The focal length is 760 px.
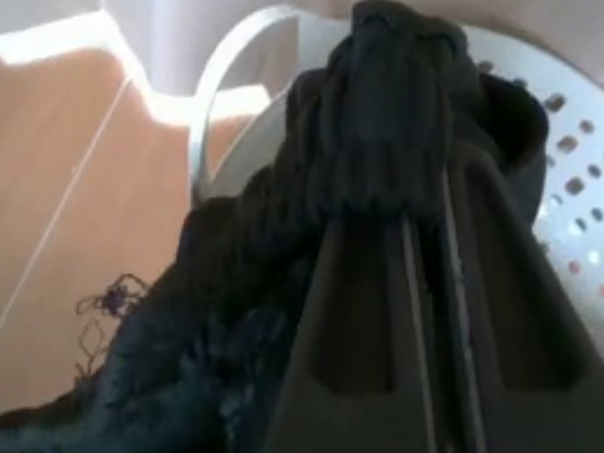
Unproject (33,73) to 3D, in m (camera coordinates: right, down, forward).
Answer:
(-0.301, -0.174, 0.866)

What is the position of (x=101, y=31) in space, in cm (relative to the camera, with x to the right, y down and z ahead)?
(-23.0, -22.5, 87.6)

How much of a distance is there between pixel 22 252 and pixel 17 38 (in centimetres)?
24.7

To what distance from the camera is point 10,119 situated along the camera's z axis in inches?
33.26

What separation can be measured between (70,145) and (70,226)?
0.309 feet

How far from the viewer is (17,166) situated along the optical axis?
829 mm

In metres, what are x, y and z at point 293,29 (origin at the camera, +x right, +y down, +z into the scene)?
(-0.005, -0.139, 0.528)

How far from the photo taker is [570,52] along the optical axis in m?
0.58

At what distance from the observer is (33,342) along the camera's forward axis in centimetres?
77.3

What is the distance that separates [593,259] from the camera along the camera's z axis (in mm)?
698

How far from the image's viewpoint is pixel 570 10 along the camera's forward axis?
21.33 inches

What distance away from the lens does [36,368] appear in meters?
0.77

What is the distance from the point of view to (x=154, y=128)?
2.839 ft

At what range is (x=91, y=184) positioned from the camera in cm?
83.4
